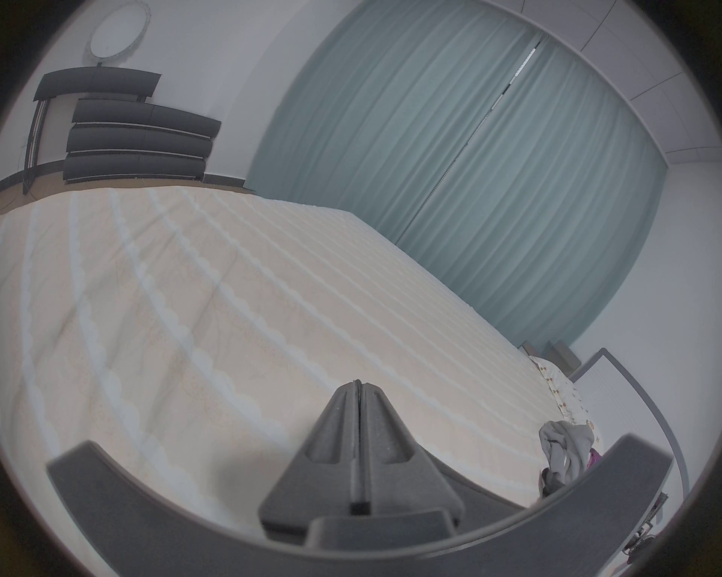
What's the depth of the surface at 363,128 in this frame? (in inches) 47.0 inches
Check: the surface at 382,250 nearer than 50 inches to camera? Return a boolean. true
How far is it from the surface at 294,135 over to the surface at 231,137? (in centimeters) 57.3 centimeters
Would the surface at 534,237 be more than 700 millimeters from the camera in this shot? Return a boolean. true
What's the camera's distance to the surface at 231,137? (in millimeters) 1239 millimeters
